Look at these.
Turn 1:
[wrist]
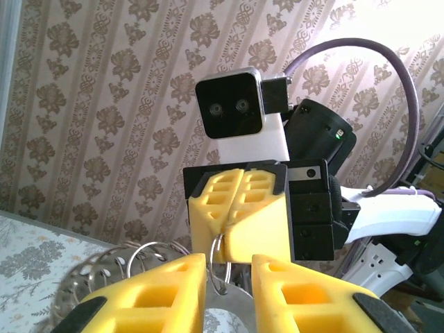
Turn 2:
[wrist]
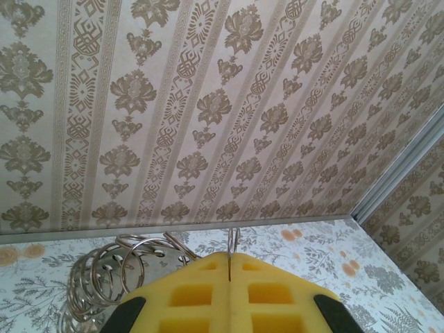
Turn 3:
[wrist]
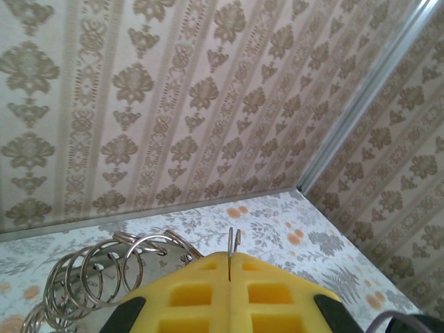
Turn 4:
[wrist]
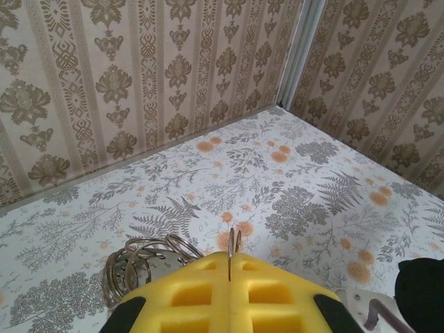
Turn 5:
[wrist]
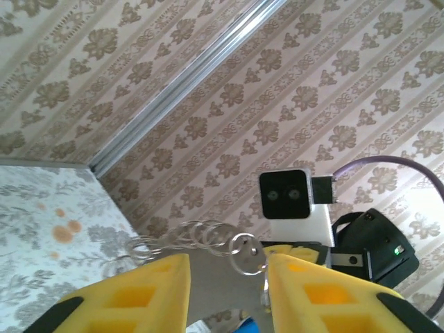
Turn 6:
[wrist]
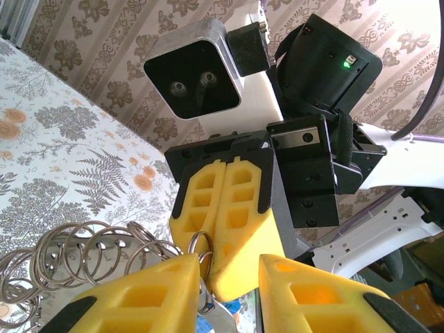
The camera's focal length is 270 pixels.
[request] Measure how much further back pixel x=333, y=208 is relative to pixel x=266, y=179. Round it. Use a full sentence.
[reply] The camera's distance to pixel x=333, y=208 is greater than its distance to pixel x=266, y=179 by 0.04 m.
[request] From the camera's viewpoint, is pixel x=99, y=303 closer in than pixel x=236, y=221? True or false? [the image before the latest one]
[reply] True
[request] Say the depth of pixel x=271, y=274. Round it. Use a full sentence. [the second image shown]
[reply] Seen from the camera, pixel x=271, y=274 lies at a depth of 0.07 m.
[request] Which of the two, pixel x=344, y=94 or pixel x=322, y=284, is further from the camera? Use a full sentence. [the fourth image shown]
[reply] Comparing pixel x=322, y=284 and pixel x=344, y=94, the more distant object is pixel x=344, y=94.
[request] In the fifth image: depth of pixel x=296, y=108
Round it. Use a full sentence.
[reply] Looking through the camera, pixel x=296, y=108 is about 0.71 m away.
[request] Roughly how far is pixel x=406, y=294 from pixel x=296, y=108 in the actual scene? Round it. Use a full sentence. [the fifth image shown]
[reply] The estimated distance from pixel x=296, y=108 to pixel x=406, y=294 is 0.53 m.
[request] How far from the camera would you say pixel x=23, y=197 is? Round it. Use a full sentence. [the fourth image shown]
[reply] Relative to the camera, pixel x=23, y=197 sits at a depth of 0.49 m.
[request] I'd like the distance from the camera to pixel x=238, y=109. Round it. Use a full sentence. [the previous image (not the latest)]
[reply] The photo places pixel x=238, y=109 at a depth of 0.74 m.
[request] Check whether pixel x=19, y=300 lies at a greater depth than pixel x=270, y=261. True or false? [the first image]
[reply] True
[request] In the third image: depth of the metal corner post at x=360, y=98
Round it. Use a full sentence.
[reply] Relative to the camera, the metal corner post at x=360, y=98 sits at a depth of 0.85 m.
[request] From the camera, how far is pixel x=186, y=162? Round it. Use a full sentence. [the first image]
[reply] Relative to the camera, pixel x=186, y=162 sits at a depth of 0.69 m.
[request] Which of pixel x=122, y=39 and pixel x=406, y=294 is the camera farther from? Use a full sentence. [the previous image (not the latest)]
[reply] Checking pixel x=122, y=39 against pixel x=406, y=294, the farther from the camera turns out to be pixel x=406, y=294.
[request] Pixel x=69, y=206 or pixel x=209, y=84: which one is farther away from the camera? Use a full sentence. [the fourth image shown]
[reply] Given pixel x=69, y=206 and pixel x=209, y=84, the farther one from the lens is pixel x=209, y=84.
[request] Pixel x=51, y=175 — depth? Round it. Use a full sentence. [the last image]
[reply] Along the camera's viewing axis, pixel x=51, y=175 is 0.41 m out.
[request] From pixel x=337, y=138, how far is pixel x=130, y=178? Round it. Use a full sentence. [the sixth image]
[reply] The real-world distance between pixel x=337, y=138 and pixel x=130, y=178 is approximately 0.42 m.
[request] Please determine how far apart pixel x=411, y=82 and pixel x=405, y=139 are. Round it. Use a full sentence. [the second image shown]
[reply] The distance separating pixel x=411, y=82 and pixel x=405, y=139 is roughly 0.22 m.
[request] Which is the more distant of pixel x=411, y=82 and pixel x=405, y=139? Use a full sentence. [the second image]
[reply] In terms of distance to the camera, between pixel x=411, y=82 and pixel x=405, y=139 the larger belongs to pixel x=405, y=139.
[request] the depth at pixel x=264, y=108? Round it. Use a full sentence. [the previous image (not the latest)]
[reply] Pixel x=264, y=108 appears at a camera distance of 0.73 m.
